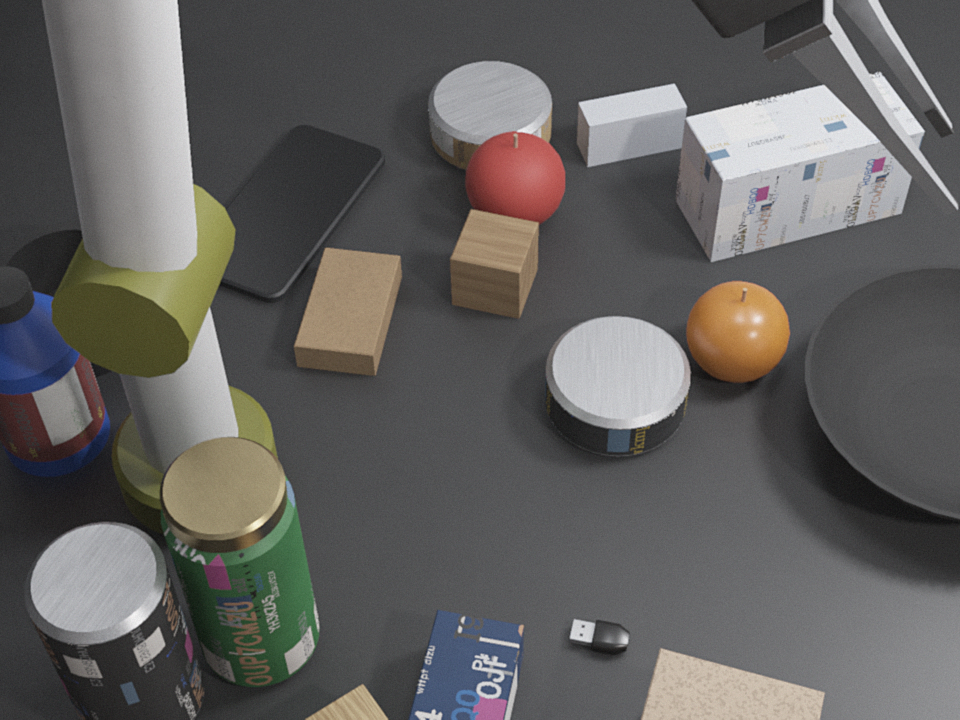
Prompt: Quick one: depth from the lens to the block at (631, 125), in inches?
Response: 40.9

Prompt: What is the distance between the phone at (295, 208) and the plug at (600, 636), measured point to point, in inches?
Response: 14.7

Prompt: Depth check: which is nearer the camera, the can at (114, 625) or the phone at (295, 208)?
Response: can

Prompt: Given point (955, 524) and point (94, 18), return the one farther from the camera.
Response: point (955, 524)

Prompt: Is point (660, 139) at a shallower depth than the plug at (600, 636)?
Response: No

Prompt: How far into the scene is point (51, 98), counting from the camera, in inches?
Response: 43.8

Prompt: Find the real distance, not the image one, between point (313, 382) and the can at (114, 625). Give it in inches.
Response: 10.8

